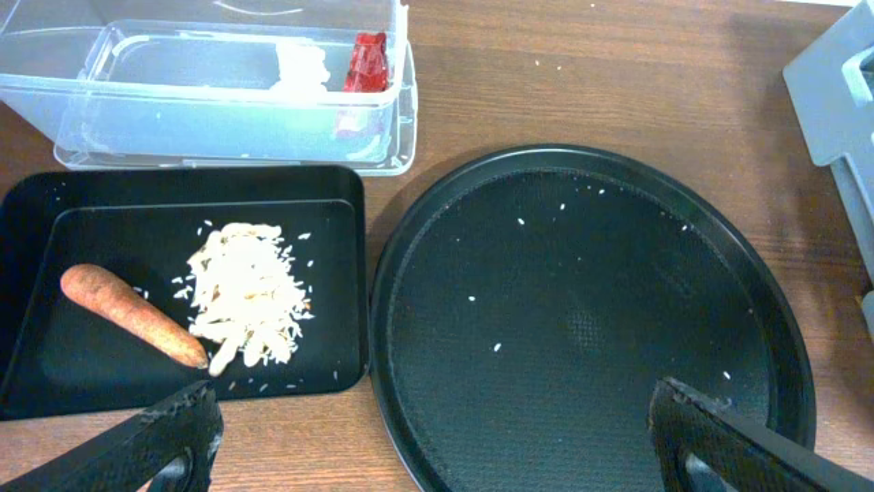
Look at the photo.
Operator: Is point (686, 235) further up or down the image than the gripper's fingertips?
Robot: Point (686, 235) is further up in the image.
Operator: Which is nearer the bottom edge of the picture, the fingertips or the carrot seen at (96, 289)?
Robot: The fingertips are nearer the bottom of the picture than the carrot seen at (96, 289).
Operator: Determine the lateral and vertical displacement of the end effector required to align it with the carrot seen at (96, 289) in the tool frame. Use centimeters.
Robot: The gripper should go 24.6 centimetres to the left and 9.3 centimetres down.
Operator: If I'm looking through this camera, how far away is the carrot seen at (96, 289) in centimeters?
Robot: 31.5 centimetres.
